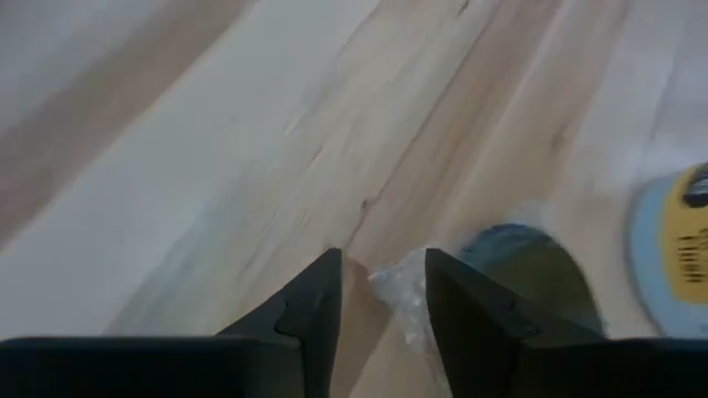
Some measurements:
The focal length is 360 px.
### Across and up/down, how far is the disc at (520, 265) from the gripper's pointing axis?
66 mm to the right, 29 mm down

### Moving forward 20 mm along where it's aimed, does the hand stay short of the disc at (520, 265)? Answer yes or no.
yes

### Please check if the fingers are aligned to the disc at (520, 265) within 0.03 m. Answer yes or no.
no

